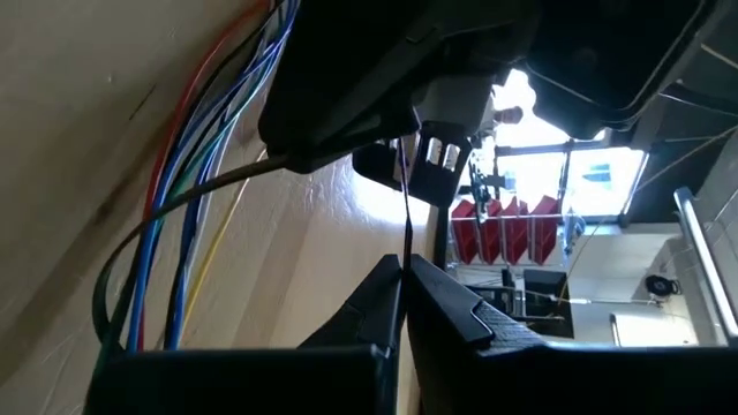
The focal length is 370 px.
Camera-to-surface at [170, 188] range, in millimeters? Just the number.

145

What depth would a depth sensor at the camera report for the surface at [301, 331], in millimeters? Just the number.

235

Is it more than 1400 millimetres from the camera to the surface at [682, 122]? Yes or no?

Yes

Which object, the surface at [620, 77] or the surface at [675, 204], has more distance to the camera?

surface at [675, 204]

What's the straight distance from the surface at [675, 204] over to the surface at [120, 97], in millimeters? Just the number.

4511

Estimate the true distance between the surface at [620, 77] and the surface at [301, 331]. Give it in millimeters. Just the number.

208

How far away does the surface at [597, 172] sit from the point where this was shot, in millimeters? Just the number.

3479

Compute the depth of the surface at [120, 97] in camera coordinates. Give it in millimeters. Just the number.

129

